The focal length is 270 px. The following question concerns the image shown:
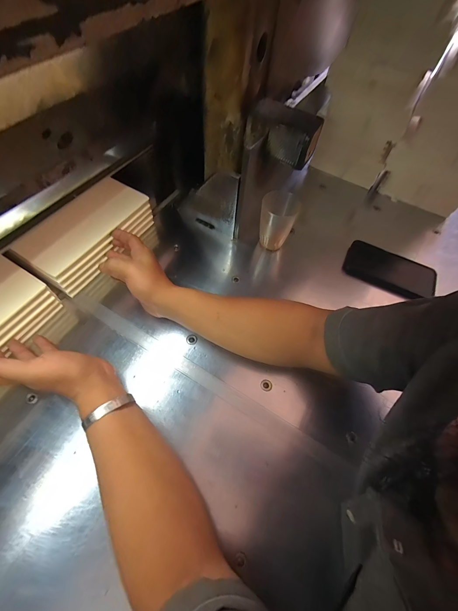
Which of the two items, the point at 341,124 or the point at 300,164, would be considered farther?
the point at 341,124

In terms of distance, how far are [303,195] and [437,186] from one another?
26.9cm

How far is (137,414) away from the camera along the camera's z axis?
0.326 m

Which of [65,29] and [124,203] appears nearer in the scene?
[65,29]

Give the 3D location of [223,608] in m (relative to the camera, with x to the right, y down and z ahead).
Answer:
(-0.005, 0.233, 0.206)

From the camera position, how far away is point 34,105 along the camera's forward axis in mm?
230

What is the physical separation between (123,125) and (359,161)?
495mm

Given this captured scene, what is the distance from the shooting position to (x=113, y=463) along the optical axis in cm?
28.3

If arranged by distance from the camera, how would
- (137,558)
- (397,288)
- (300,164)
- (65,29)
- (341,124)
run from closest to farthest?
(65,29)
(137,558)
(300,164)
(397,288)
(341,124)

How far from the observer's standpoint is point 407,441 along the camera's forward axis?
0.755 feet

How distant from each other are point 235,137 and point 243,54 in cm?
10.1

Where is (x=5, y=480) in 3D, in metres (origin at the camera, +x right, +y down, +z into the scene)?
(-0.269, 0.211, 0.323)

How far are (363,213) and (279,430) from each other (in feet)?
1.802

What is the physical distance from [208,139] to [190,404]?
0.427 m

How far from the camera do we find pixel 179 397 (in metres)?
0.385

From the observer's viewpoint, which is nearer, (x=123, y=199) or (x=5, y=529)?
(x=5, y=529)

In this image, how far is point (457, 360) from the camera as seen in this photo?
215mm

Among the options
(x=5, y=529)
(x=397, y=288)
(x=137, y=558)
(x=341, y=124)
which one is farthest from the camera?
(x=341, y=124)

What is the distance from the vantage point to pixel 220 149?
45.7 cm

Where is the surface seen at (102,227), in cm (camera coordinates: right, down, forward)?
(-23.9, -14.7, 50.7)

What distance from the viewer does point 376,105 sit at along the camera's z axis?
478 millimetres

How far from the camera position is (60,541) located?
29.9 cm

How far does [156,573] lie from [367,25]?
0.858m
